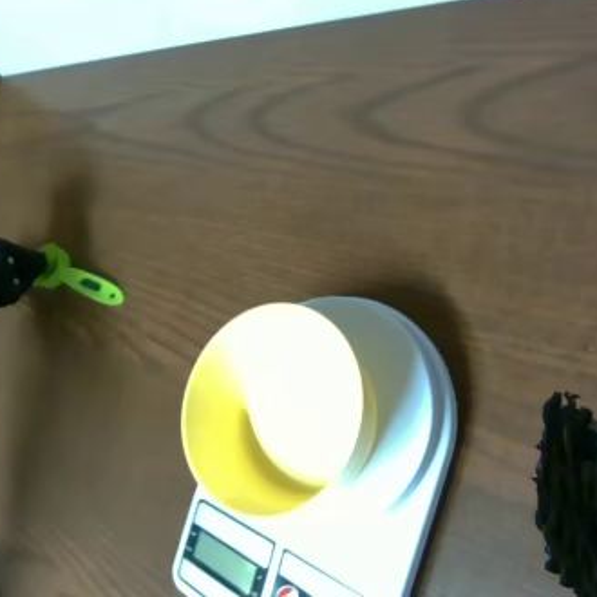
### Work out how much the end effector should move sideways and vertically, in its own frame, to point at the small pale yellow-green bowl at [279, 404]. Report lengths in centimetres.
3.1 cm to the right and 15.8 cm down

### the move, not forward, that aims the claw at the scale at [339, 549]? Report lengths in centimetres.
6.2 cm to the right and 21.2 cm down

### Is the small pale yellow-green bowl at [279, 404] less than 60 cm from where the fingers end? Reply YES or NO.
YES

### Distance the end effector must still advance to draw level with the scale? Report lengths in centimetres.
roughly 16.5 cm

